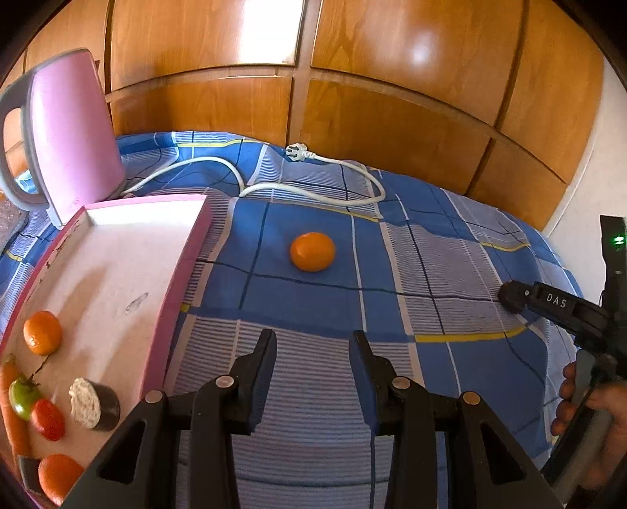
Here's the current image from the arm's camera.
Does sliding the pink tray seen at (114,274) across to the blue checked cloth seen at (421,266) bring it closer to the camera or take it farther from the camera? farther
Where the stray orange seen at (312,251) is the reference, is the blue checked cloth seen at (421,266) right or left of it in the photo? right
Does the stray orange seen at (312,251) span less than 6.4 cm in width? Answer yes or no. Yes
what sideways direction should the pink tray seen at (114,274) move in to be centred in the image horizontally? right
